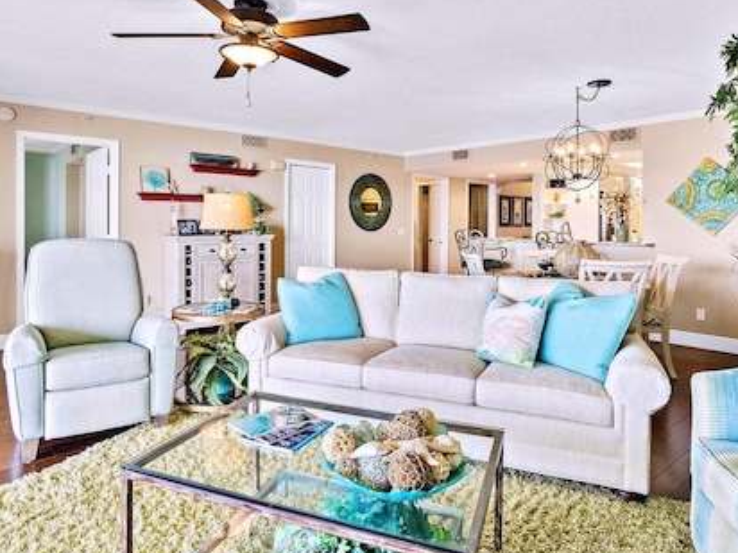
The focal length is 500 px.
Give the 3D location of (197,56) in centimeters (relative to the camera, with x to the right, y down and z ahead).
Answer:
(-122, -157, 341)

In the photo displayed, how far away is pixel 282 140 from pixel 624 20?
14.6 ft

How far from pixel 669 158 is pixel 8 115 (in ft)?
21.2

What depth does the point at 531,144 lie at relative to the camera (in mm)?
6358

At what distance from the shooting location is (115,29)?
292cm

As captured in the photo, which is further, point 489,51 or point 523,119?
point 523,119

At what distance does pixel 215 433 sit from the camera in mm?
1843

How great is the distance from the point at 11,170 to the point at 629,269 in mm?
5381

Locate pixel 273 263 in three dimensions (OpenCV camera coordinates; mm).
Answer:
(-1262, -176, 6465)

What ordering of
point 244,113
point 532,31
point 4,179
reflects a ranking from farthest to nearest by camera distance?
1. point 244,113
2. point 4,179
3. point 532,31

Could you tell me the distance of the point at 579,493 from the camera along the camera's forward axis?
89.2 inches

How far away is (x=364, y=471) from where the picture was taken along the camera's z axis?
1.43 m

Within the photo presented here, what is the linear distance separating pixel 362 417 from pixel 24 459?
1.75 metres

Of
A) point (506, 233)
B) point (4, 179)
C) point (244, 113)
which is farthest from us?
point (506, 233)

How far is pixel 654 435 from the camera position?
2.97 m

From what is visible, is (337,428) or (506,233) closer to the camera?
(337,428)

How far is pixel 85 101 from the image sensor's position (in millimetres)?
4627

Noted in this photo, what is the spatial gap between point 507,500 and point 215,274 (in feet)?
13.3

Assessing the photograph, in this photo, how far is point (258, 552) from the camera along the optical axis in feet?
5.55

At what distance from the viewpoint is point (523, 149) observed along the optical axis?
6.42 meters

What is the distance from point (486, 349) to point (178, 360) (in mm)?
1898

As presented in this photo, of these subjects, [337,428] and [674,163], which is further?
[674,163]

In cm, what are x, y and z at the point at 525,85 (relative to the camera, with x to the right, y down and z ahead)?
(129, -160, 416)
